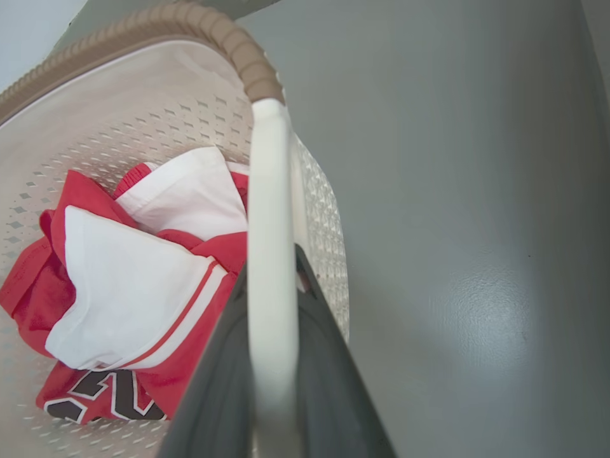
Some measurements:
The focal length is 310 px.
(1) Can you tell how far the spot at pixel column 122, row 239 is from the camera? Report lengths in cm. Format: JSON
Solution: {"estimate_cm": 20.1}
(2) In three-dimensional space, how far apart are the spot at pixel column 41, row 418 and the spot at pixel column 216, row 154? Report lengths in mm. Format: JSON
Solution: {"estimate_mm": 232}
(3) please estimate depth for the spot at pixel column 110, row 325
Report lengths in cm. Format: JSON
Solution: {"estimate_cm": 20.2}
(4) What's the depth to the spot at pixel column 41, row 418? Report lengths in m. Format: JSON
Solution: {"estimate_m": 0.201}
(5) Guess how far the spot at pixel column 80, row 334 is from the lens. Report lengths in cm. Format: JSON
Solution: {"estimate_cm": 20.9}
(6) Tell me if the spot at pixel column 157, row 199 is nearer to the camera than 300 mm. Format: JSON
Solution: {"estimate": true}
